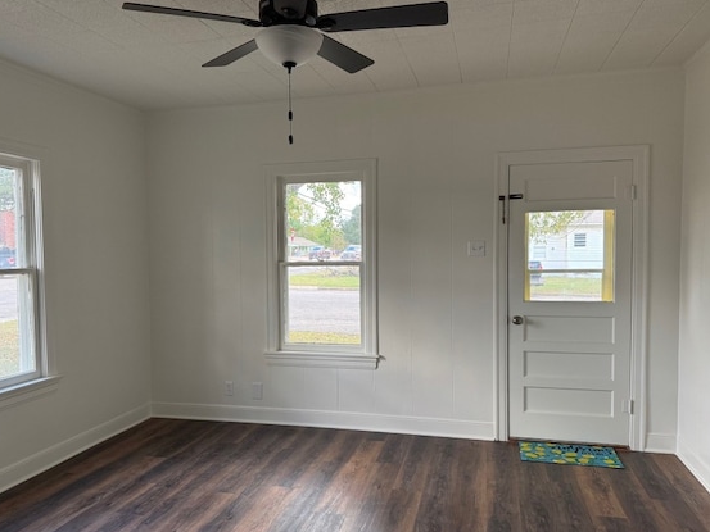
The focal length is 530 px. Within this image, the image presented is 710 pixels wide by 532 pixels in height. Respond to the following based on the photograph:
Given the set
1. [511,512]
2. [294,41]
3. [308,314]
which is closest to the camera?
[294,41]

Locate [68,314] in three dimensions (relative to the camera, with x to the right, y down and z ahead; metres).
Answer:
(-2.00, 0.34, 3.65)

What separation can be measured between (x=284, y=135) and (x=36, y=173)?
178cm

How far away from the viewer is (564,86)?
3.79 metres

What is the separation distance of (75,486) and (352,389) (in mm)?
2007

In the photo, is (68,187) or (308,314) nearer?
(68,187)

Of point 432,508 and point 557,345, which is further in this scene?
point 557,345

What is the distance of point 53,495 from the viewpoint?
3.03 m

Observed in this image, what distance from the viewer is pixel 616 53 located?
10.9 ft

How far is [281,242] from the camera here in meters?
4.31

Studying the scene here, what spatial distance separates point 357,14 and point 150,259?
315 cm

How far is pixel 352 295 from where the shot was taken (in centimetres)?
422

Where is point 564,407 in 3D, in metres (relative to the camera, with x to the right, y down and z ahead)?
(1.49, 1.01, 3.85)

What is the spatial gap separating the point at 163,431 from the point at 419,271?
2.36 meters

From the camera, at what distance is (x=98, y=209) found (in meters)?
3.94

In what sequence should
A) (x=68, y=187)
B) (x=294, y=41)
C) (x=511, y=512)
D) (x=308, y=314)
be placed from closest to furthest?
(x=294, y=41) → (x=511, y=512) → (x=68, y=187) → (x=308, y=314)

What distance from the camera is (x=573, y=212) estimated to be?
3790mm

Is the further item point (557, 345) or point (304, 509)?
point (557, 345)

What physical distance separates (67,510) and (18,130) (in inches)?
90.1

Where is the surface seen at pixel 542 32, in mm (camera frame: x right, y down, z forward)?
(1017, -1270, 2979)

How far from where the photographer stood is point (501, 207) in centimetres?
388

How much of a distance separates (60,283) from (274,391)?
1790mm

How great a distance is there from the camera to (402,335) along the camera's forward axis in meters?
4.09
